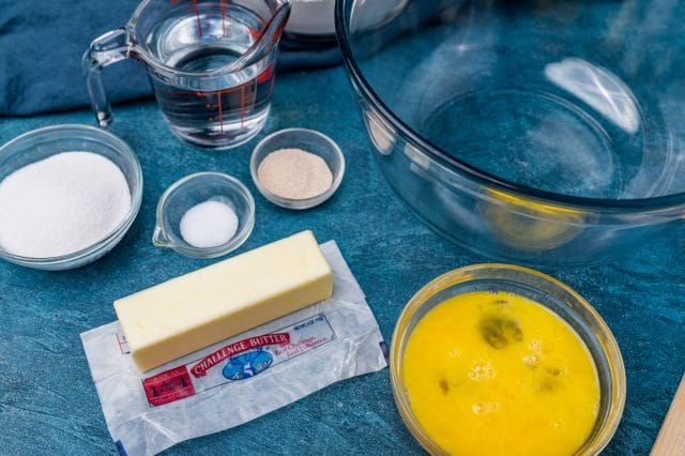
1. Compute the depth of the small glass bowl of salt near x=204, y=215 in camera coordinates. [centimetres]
71.1 cm
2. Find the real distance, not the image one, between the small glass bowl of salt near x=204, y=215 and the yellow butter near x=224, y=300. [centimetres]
7.7 cm
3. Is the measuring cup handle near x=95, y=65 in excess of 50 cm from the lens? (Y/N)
Y
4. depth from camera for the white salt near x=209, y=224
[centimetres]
70.7 cm
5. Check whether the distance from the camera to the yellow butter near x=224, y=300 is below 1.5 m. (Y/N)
Y
